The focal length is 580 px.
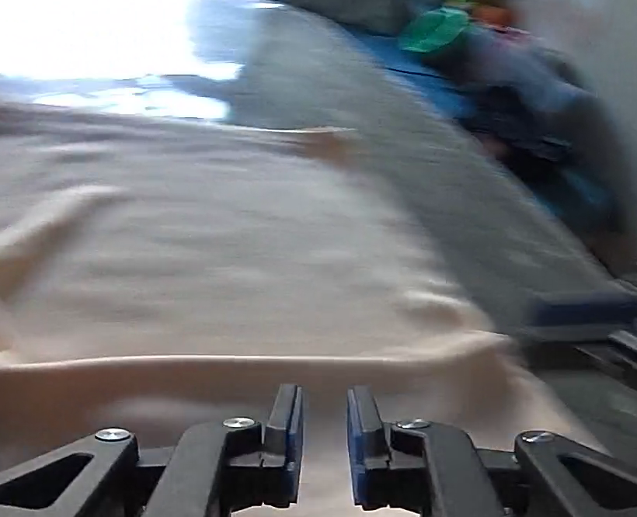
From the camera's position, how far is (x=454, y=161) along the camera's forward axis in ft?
1.69

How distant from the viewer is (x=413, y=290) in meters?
0.31

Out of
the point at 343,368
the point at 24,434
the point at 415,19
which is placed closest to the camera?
the point at 24,434

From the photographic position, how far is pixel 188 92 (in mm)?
395

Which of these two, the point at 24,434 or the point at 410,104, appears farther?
the point at 410,104

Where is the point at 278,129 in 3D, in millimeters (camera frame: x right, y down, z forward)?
(-29, -93, 408)

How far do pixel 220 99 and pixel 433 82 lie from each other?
1.63 meters

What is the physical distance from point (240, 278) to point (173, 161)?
0.316 ft

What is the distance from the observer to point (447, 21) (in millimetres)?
2016

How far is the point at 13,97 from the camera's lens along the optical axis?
0.30m

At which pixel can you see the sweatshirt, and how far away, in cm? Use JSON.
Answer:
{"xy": [182, 256], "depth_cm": 25.7}

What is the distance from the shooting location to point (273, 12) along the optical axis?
660 millimetres

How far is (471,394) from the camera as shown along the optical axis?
0.25 metres

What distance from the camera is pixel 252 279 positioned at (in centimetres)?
26.5

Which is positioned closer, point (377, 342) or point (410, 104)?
point (377, 342)

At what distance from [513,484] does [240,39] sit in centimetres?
52.1

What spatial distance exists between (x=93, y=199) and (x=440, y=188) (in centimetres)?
28.2

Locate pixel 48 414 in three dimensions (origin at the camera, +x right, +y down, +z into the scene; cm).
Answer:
(-8.4, 4.9, 16.1)
